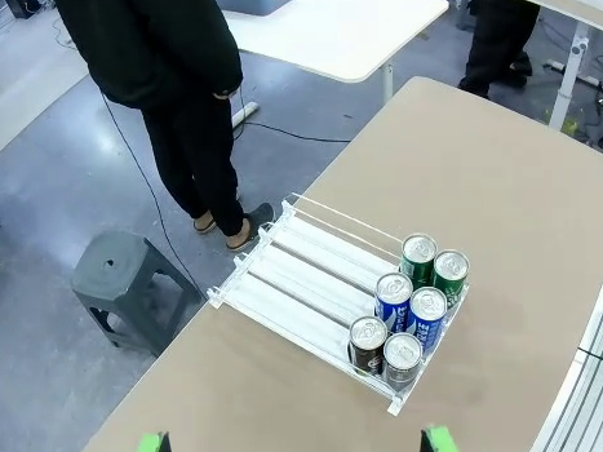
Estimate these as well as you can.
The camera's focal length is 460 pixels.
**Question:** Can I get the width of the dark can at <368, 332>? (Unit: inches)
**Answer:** approximately 1.8 in

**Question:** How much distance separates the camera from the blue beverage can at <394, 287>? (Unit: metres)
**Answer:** approximately 0.631 m

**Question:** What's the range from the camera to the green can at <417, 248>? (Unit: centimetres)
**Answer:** approximately 65.6 cm

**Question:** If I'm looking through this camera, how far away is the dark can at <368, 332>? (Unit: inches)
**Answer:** approximately 24.5 in

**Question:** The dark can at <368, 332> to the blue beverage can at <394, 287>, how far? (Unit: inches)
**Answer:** approximately 2.8 in

